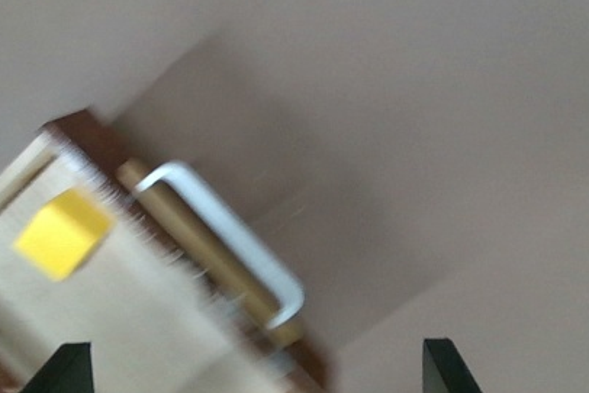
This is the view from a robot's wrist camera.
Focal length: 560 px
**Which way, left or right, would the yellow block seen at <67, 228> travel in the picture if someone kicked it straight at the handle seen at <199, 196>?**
right

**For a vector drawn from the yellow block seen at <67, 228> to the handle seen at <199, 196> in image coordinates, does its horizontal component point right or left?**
right

